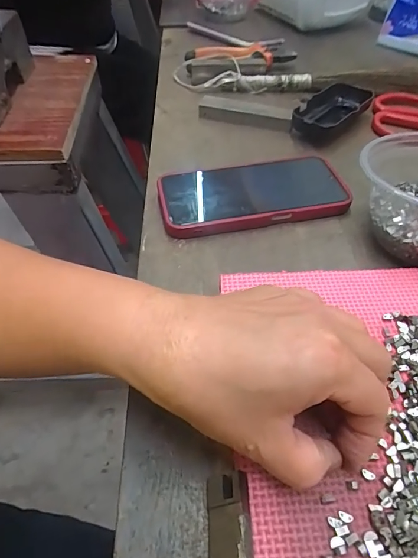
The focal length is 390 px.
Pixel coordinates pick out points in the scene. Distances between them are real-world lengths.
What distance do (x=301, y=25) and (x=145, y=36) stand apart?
1.910ft

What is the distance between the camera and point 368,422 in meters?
0.178

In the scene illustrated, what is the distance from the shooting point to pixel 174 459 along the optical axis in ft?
0.705

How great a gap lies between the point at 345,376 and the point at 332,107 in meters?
0.399

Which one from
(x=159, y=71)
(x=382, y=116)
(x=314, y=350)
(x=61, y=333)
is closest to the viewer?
(x=314, y=350)

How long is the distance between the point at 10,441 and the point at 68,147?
2.364 ft

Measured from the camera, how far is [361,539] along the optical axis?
0.578 ft

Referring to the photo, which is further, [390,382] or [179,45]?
[179,45]

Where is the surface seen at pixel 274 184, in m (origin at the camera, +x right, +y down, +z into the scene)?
(0.060, -0.087, 0.357)

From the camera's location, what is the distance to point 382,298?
27.0 centimetres

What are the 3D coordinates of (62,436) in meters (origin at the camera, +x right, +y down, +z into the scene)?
(-0.341, 0.367, 0.901)

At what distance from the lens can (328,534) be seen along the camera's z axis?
7.04 inches

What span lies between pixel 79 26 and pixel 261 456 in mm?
1115

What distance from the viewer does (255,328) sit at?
0.169 m

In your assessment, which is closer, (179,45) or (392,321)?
(392,321)

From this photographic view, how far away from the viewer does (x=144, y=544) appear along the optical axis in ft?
0.622

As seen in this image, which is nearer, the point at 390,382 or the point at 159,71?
the point at 390,382

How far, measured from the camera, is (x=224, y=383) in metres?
0.158

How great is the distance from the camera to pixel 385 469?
19.6 centimetres

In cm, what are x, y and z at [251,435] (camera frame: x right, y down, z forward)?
(1.8, 6.7, 16.4)

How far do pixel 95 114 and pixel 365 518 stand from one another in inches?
27.54

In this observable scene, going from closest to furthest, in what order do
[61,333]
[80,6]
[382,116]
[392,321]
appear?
[61,333] → [392,321] → [382,116] → [80,6]

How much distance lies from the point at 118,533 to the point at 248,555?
0.219 ft
